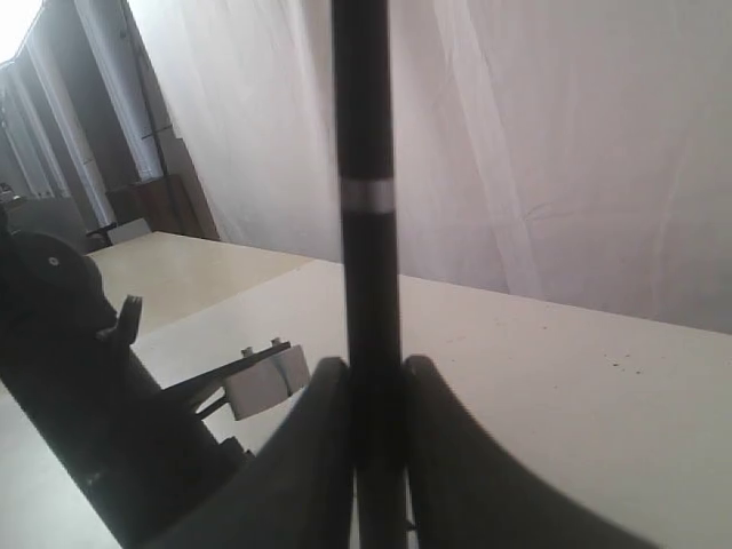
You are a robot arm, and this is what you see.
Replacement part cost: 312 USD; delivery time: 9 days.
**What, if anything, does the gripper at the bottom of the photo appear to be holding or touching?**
The dark gripper fingers appear to be touching a long black rod with a grey band.

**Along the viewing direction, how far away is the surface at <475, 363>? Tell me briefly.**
About 0.521 m from the camera.

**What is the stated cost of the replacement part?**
The stated cost of the replacement part is 312 USD.

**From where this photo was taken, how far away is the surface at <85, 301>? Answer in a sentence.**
Its depth is about 0.300 m.

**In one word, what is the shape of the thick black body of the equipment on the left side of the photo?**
Cylindrical

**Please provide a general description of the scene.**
The view shows a pale, flat surface with a whitish curtain or sheet hanging behind it. A dark upright object crosses the foreground, and a dark piece of equipment with a pale attachment is visible on the left. Further structures and a bright area can be seen in the background at the upper left.

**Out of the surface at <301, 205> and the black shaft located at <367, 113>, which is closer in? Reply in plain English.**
The black shaft located at <367, 113>, by the look of it.

